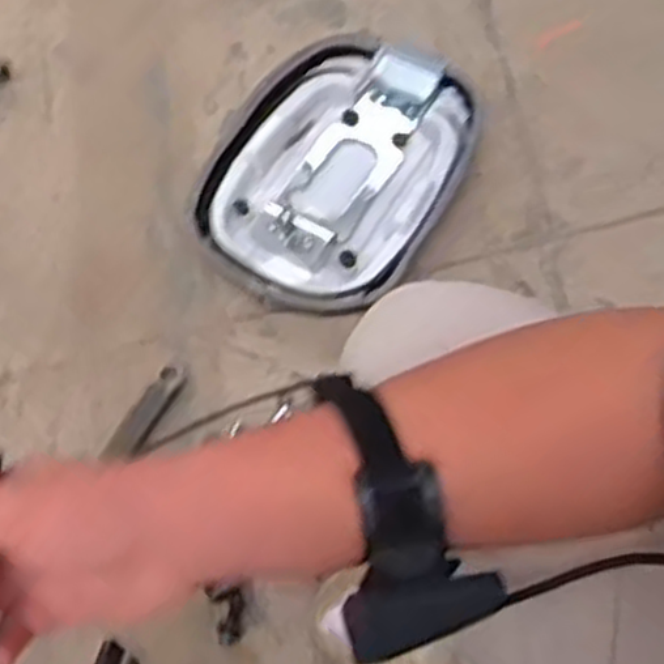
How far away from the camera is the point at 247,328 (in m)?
1.07

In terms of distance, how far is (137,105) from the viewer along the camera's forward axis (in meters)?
1.20

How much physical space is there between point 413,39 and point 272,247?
1.047 feet

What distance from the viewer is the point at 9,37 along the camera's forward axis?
1.26 meters

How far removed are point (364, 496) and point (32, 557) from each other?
5.63 inches

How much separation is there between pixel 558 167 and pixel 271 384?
0.43 meters

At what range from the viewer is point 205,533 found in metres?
0.41

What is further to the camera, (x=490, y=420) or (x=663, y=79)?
(x=663, y=79)

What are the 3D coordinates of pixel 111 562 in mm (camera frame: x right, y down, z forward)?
(-94, 99, 412)

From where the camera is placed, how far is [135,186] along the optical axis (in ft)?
3.80

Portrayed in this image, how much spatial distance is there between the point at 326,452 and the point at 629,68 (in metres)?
0.96

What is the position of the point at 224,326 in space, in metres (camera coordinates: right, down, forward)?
(-0.119, -0.006, 1.075)

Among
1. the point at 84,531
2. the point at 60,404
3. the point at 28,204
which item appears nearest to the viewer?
the point at 84,531

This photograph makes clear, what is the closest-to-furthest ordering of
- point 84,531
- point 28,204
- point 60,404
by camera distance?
1. point 84,531
2. point 60,404
3. point 28,204

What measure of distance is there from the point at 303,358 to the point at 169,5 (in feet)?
1.72

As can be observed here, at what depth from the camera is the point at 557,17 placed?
1.26 metres

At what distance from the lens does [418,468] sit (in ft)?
1.36

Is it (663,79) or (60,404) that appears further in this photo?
(663,79)

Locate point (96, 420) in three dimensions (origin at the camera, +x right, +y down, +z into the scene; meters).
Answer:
(-0.251, 0.094, 1.028)

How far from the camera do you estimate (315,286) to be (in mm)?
1070

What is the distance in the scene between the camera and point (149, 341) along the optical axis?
42.01 inches

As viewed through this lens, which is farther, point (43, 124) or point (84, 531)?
point (43, 124)

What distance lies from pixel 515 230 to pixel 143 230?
0.43 m
